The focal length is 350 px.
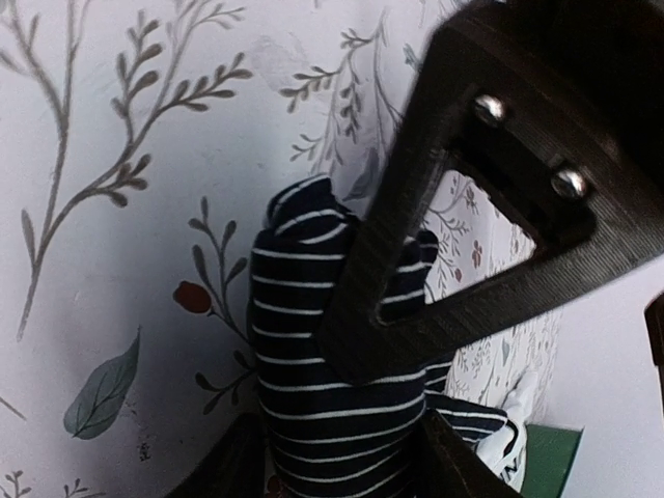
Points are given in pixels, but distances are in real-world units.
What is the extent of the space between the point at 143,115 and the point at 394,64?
111mm

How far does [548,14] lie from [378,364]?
82 mm

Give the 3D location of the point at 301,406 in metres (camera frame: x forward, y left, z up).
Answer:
(0.076, 0.007, -0.037)

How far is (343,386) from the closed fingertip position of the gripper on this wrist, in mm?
27

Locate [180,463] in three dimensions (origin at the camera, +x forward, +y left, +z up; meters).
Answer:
(0.078, 0.042, -0.060)

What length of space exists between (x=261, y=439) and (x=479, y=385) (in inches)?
7.95

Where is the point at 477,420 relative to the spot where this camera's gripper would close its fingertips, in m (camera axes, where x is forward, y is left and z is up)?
(0.006, -0.046, -0.005)

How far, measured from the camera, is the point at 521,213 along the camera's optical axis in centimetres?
8.5

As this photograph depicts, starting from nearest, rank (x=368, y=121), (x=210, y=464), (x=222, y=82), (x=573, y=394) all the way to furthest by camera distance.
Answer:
(x=210, y=464) → (x=222, y=82) → (x=368, y=121) → (x=573, y=394)

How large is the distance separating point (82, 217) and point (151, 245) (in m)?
0.018

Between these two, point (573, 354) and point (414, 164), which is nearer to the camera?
point (414, 164)

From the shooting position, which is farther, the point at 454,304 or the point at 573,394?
the point at 573,394

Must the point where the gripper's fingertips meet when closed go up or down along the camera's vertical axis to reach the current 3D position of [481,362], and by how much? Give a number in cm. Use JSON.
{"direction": "down", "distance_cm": 3.0}

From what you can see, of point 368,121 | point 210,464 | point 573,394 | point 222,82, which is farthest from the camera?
point 573,394

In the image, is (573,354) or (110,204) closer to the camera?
(110,204)

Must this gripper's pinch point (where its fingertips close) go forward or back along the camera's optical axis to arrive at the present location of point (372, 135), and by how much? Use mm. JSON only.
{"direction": "forward", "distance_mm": 37}

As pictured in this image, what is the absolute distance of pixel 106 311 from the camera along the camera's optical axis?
6.7cm

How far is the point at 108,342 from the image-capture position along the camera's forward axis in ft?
0.220

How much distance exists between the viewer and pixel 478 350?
0.723ft

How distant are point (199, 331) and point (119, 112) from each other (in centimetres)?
5.7

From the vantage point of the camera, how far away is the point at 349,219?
0.084 metres

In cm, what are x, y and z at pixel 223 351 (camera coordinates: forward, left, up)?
(8.9, 3.0, -2.8)

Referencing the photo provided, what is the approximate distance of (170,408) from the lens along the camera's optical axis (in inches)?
3.06

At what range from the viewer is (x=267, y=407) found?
8.3 cm

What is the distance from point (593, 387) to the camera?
478mm

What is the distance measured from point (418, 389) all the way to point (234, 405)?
0.051 m

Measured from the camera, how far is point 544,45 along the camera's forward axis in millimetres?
52
